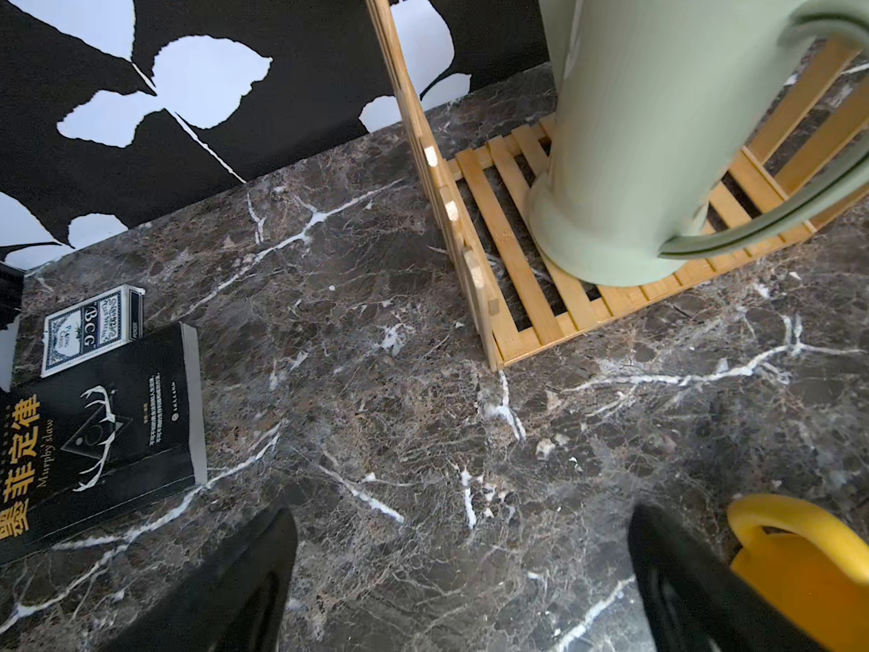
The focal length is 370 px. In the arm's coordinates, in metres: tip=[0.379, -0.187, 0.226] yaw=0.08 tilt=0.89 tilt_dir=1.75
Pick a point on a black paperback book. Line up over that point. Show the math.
Black paperback book: at (89, 446)
Where the gripper would land: (494, 499)
Gap right in the image ≈ -0.358 m
Gap up in the image ≈ 0.043 m
Image right, in the arm's axes = (cos(yaw), sin(yaw)) = (cos(0.08), sin(0.08)) = (0.997, 0.080)
Image up, in the arm's axes = (-sin(yaw), cos(yaw)) = (-0.080, 0.997)
Move = gap right * image right + gap up * image up = -0.358 * (0.997, 0.080) + 0.043 * (-0.080, 0.997) = (-0.360, 0.014) m
New position = tip + move = (0.379, -0.187) + (-0.360, 0.014) = (0.019, -0.173) m
Distance to move = sqrt((-0.360)^2 + 0.014^2) = 0.360 m
Lined up to begin with (within 0.02 m)? 0.360 >= 0.02, so no
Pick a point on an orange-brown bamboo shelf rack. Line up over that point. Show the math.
Orange-brown bamboo shelf rack: at (510, 344)
Where the gripper would land: (494, 499)
Gap right in the image ≈ 0.020 m
Gap up in the image ≈ 0.110 m
Image right, in the arm's axes = (cos(yaw), sin(yaw)) = (cos(0.08), sin(0.08)) = (0.997, 0.080)
Image up, in the arm's axes = (-sin(yaw), cos(yaw)) = (-0.080, 0.997)
Move = gap right * image right + gap up * image up = 0.020 * (0.997, 0.080) + 0.110 * (-0.080, 0.997) = (0.011, 0.111) m
New position = tip + move = (0.379, -0.187) + (0.011, 0.111) = (0.390, -0.076) m
Distance to move = sqrt(0.011^2 + 0.111^2) = 0.112 m
Lined up to begin with (within 0.02 m)? 0.112 >= 0.02, so no
